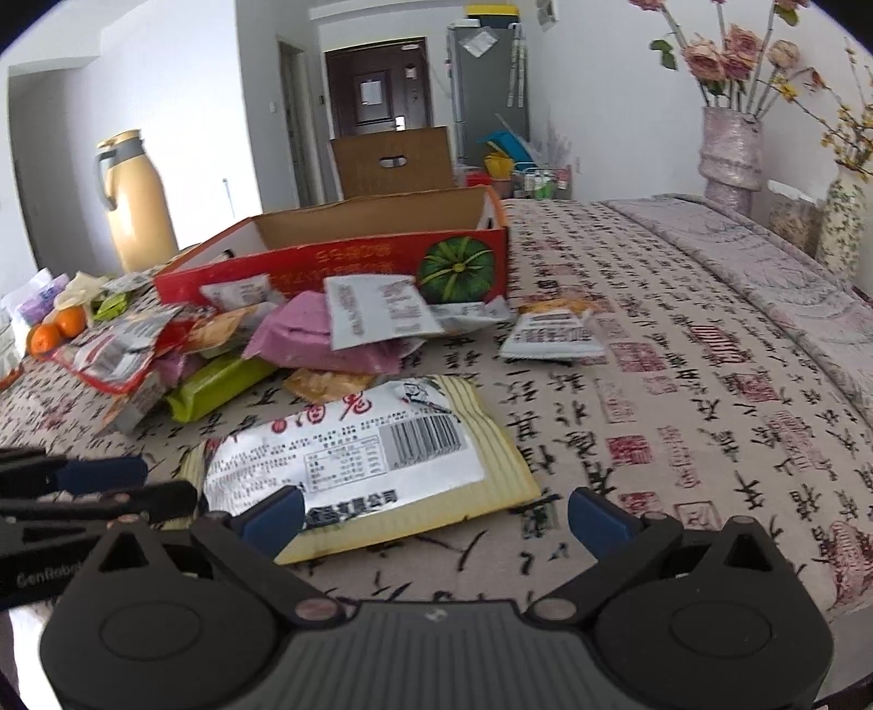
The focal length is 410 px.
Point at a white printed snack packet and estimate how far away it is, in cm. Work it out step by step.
Location: (368, 306)
Edges: (329, 314), (425, 303)
Span in pixels = √((425 - 329)² + (314 - 303)²) = 97 px
Actual span ≈ 5.7 cm
Distance = focal length · actual span / span in pixels = 410 · 5.7 / 97 = 24.1 cm
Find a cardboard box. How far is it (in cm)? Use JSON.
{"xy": [443, 237], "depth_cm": 27.4}
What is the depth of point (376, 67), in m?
3.411
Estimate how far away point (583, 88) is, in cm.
137.1
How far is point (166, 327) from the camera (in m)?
0.230
